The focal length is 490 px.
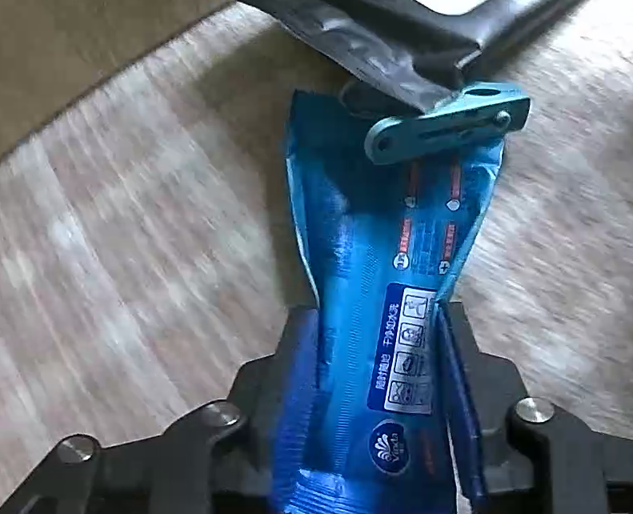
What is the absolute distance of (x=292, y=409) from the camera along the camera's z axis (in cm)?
9.1

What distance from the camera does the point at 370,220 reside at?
0.444ft

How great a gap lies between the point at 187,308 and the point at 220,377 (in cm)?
2.4

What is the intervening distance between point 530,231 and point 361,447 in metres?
0.086

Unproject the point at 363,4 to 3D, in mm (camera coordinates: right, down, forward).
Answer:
(14, -83, 147)

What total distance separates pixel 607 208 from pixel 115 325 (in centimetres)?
17.0

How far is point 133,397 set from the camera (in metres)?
0.148

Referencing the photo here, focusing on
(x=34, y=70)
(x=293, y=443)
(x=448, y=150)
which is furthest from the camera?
(x=34, y=70)

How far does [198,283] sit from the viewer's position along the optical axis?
0.156 m

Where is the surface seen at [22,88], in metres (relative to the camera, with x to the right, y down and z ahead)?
(-0.131, -0.067, 0.180)

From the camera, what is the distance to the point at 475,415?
80mm

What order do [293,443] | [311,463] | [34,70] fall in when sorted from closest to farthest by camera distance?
[293,443] < [311,463] < [34,70]

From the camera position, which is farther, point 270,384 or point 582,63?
point 582,63

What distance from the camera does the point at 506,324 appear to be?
141 mm

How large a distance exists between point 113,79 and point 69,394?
125 millimetres

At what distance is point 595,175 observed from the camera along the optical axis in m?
0.149

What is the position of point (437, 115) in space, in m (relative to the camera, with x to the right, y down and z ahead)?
(0.033, -0.039, 0.130)

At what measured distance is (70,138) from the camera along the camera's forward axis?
180 millimetres

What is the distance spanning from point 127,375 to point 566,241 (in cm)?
14.8

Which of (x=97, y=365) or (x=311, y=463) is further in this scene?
(x=97, y=365)

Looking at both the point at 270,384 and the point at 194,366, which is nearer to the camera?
the point at 270,384

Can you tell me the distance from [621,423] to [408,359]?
0.076 m

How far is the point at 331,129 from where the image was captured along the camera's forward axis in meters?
0.146
